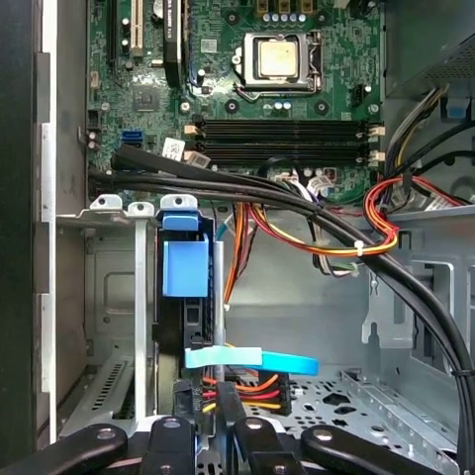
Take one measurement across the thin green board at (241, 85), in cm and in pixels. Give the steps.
True size ≈ 23.6 cm
Edges: (99, 85), (379, 85)
Apparent size = 379 − 99 = 280 px
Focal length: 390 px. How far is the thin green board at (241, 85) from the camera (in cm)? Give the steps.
Distance = focal length × true size ÷ apparent size = 390 × 23.6 ÷ 280 = 32.9 cm
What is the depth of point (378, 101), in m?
0.327
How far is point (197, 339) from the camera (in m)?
0.188
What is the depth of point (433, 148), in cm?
33.4
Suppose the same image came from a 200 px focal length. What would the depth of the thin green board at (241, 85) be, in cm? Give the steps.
Distance = focal length × true size ÷ apparent size = 200 × 23.6 ÷ 280 = 16.9 cm
